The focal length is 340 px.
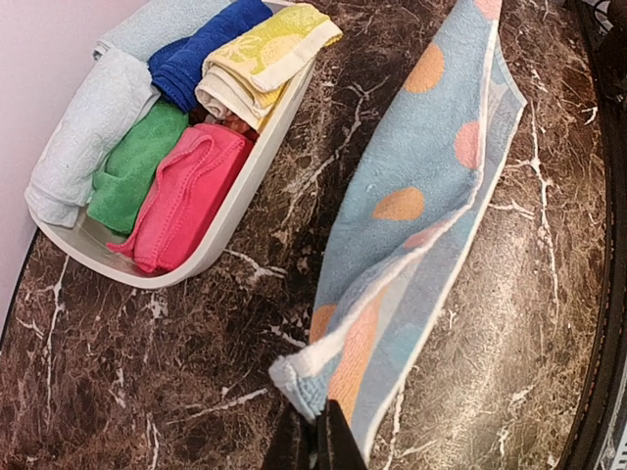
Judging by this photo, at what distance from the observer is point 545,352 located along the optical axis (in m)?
0.262

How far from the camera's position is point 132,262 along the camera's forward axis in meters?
0.280

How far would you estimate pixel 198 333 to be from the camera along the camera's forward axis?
1.021ft

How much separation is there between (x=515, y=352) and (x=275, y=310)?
9.41 inches

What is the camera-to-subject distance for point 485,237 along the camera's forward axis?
1.002 feet

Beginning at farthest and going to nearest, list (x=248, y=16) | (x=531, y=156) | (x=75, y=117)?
(x=531, y=156) → (x=248, y=16) → (x=75, y=117)

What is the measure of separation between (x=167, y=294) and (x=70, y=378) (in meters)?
0.177

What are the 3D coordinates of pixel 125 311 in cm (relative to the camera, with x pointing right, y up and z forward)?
(-19.6, -8.3, 32.6)

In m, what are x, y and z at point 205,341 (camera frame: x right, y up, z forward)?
(-0.098, -0.103, 0.308)

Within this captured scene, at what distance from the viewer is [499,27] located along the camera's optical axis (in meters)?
0.390

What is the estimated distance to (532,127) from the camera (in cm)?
33.5

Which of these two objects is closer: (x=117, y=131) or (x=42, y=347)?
(x=117, y=131)

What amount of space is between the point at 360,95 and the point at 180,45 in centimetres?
22.1

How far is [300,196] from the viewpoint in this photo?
34.1 cm

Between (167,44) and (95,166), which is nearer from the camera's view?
(95,166)

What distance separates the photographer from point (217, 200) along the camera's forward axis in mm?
295

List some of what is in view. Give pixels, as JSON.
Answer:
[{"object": "cloth", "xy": [411, 196]}]

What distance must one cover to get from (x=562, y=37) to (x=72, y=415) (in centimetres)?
90.0
